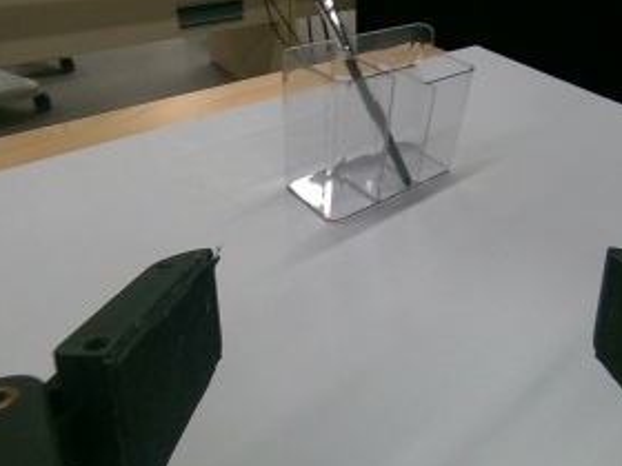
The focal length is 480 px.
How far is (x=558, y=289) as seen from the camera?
0.284 metres

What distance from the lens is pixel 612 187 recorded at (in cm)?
37.4

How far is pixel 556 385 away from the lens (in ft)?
0.758

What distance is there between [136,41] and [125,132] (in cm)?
108.9

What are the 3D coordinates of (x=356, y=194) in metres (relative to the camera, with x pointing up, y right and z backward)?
(0.026, 0.032, -0.328)

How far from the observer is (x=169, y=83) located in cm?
194.4

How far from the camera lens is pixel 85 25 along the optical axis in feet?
4.312

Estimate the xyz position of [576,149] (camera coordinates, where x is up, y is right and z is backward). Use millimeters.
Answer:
(77, 245, -423)

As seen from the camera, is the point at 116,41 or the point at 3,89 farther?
the point at 3,89

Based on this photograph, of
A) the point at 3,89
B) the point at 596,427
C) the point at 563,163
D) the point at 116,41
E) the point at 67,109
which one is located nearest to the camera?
the point at 596,427

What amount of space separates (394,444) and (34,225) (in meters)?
0.262

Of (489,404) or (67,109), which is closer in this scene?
(489,404)

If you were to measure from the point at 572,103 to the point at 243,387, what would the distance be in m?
0.472

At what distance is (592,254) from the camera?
0.310m

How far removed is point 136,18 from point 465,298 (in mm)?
1374

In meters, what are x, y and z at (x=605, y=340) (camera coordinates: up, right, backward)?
(-0.022, 0.060, -0.092)

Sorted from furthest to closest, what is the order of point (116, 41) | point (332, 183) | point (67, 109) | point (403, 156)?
point (67, 109) → point (116, 41) → point (403, 156) → point (332, 183)

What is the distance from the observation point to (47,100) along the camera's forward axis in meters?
1.730

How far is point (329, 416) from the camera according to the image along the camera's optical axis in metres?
0.220

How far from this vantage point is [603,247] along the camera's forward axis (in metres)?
0.316

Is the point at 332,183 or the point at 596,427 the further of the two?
the point at 332,183

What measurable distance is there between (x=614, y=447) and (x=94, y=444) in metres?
0.229

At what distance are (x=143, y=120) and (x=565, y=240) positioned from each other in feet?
1.282
